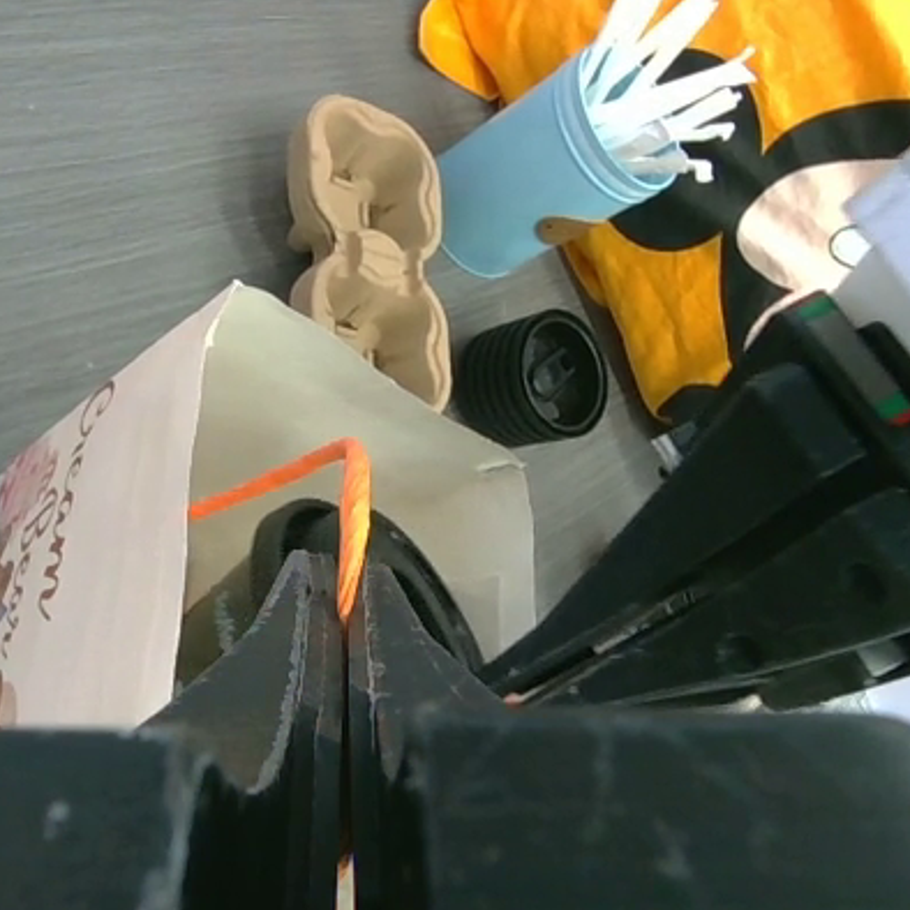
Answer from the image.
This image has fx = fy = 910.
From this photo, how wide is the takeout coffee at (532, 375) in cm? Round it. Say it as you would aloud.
Eleven centimetres
